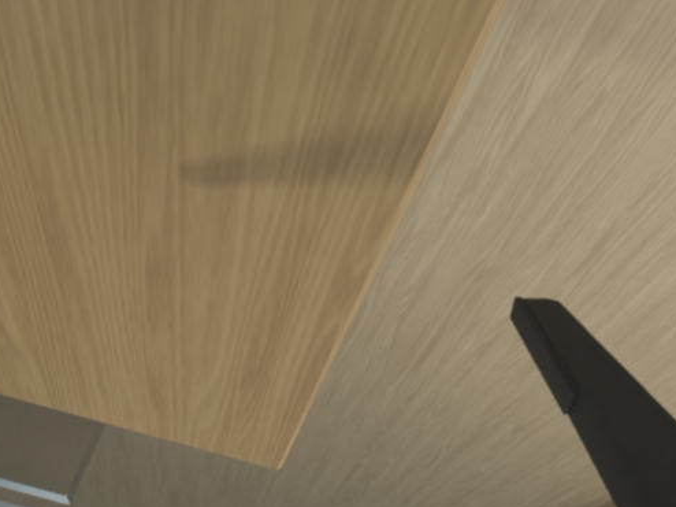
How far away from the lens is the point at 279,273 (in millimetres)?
157

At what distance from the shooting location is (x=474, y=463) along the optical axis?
7.097ft

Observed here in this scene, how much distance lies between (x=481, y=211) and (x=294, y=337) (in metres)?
1.103

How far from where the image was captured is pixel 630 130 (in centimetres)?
103.0

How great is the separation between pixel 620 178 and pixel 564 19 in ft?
1.210

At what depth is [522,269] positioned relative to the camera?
1.341 meters

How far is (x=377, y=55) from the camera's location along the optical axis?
0.340ft

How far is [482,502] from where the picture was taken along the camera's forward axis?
242.4 cm

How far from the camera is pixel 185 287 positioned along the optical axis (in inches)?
6.65

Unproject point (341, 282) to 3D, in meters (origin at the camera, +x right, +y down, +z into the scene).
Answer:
(0.001, 0.008, 0.156)

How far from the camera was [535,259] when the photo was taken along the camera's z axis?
51.58 inches

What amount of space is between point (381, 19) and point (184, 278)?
0.101 meters

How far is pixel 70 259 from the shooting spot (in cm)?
16.8

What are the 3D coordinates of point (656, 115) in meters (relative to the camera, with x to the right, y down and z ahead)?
(0.569, -0.248, 1.001)

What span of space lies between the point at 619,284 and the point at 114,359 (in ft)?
4.417

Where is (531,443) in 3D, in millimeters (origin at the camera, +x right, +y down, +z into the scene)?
(670, 657, 1970)
